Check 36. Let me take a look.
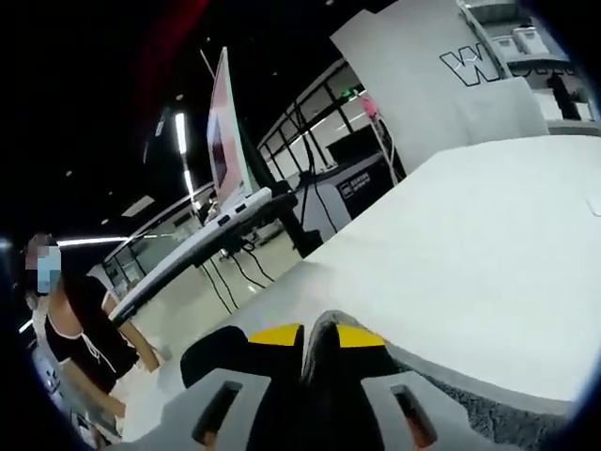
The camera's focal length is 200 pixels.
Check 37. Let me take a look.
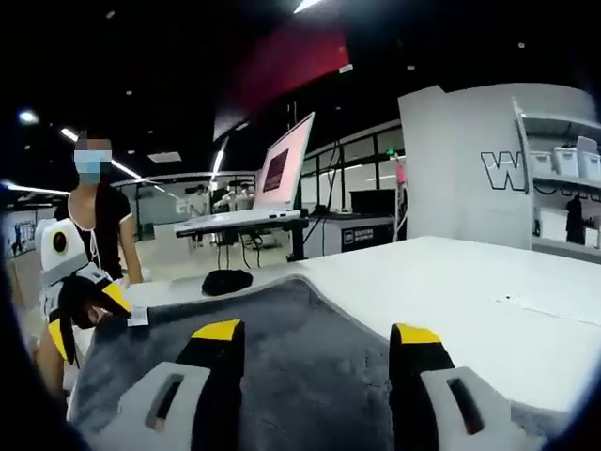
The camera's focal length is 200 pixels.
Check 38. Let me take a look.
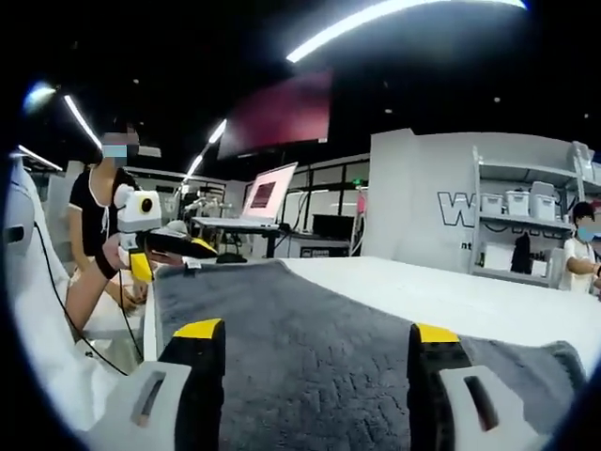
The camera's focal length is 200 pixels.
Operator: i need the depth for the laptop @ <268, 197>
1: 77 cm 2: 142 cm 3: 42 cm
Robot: 1
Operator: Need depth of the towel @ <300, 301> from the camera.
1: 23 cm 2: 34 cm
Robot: 2
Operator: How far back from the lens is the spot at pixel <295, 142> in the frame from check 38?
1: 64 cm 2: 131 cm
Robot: 1
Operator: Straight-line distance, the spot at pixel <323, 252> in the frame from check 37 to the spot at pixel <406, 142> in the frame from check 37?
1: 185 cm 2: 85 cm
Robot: 1
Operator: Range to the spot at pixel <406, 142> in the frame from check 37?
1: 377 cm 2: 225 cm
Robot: 2
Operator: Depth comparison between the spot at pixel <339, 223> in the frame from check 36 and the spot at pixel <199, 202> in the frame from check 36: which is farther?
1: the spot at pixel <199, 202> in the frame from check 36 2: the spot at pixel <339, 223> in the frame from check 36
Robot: 1
